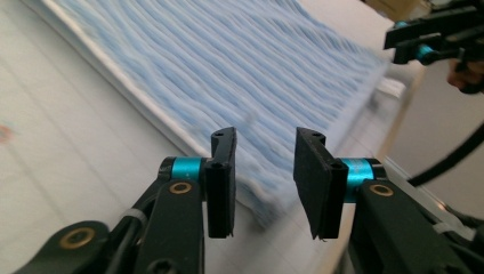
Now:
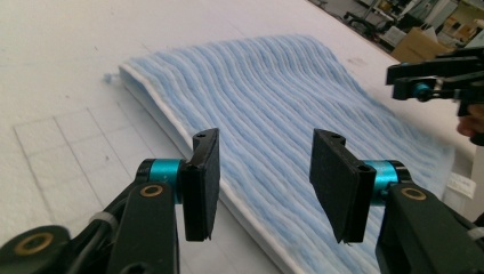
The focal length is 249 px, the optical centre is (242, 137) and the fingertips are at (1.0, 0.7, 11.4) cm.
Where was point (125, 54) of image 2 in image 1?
out of view
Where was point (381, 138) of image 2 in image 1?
[318, 51]
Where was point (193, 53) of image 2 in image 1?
out of view
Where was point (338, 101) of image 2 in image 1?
[274, 17]
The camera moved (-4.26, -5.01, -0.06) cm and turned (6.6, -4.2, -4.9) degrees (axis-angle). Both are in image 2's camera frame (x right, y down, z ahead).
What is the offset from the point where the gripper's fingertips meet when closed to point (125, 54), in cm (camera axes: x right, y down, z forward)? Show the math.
In image 1: out of view, so can't triangulate
Depth ≈ 22.1 cm
Right of the camera = (x − centre x) × depth / focal length = (125 − 242) × 22.1 / 249 = -10.4 cm
Down from the camera = (y − centre y) × depth / focal length = (54 − 137) × 22.1 / 249 = -7.4 cm
Offset = (right, down, depth) − fingertips = (-10.4, -7.4, 22.1) − (1.0, 0.7, 11.4) = (-11.4, -8.1, 10.7) cm
Between the fingers? no
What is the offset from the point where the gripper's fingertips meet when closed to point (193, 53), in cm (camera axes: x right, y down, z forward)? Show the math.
In image 1: out of view, so can't triangulate
Depth ≈ 22.9 cm
Right of the camera = (x − centre x) × depth / focal length = (193 − 242) × 22.9 / 249 = -4.5 cm
Down from the camera = (y − centre y) × depth / focal length = (53 − 137) × 22.9 / 249 = -7.7 cm
Offset = (right, down, depth) − fingertips = (-4.5, -7.7, 22.9) − (1.0, 0.7, 11.4) = (-5.5, -8.4, 11.5) cm
Between the fingers? no
